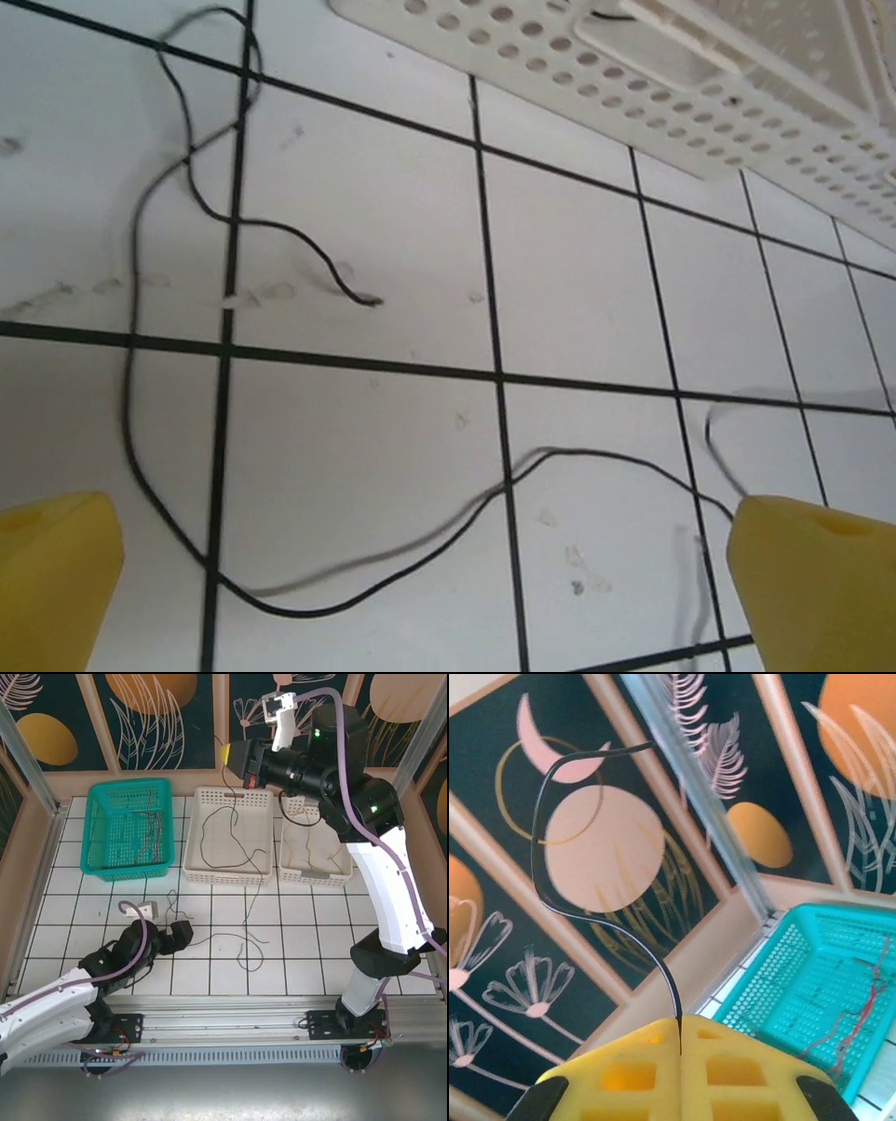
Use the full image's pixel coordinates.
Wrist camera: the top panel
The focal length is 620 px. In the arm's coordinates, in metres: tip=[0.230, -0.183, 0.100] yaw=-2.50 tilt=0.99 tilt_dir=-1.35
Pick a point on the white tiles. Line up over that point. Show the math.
White tiles: pixel (356, 453)
Spot straight below the gripper: (241, 540)
Error right in the picture ~ 0.033 m
Error up in the picture ~ 0.025 m
Picture right, in the arm's axes = (cos(yaw), sin(yaw)) = (cos(-2.50), sin(-2.50)) = (-0.801, -0.598)
Picture up, in the arm's axes = (-sin(yaw), cos(yaw)) = (0.598, -0.801)
Move = error right * picture right + error up * picture up = 0.033 * (-0.801, -0.598) + 0.025 * (0.598, -0.801) = (-0.011, -0.040) m
Goal = tip + move = (0.230, -0.183) + (-0.011, -0.040) = (0.219, -0.223) m
Length of the move = sqrt((-0.011)**2 + (-0.040)**2) = 0.041 m
Already lined up (within 0.02 m)? 0.041 >= 0.02, so no
